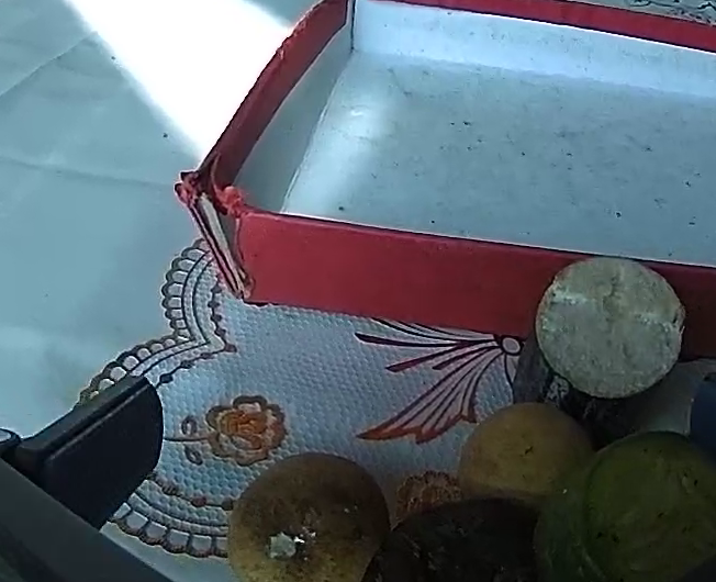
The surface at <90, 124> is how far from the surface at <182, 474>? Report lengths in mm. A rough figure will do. around 162 millimetres
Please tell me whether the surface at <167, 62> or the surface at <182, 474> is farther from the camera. the surface at <167, 62>
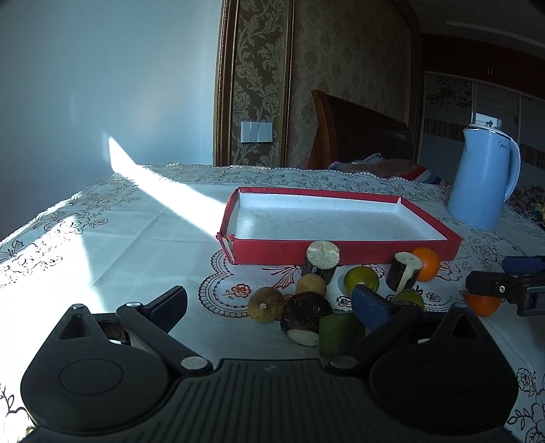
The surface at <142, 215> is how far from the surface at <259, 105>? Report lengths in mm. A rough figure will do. around 820 millimetres
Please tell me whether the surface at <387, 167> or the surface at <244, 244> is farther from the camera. the surface at <387, 167>
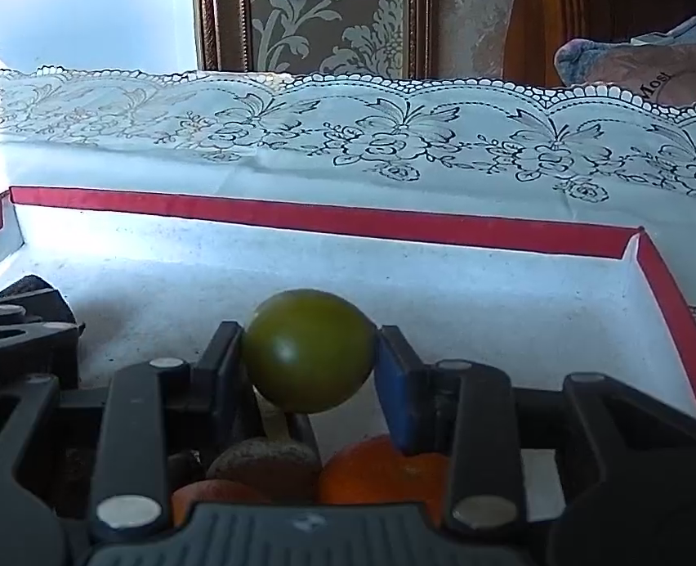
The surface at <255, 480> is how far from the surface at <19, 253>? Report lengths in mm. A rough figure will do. around 212 millimetres
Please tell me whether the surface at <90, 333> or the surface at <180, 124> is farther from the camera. the surface at <180, 124>
